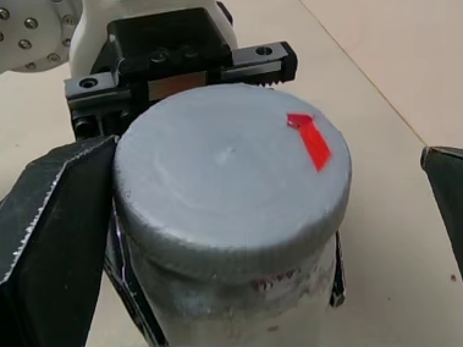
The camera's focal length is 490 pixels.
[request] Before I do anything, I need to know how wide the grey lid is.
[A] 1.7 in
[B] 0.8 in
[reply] [A] 1.7 in
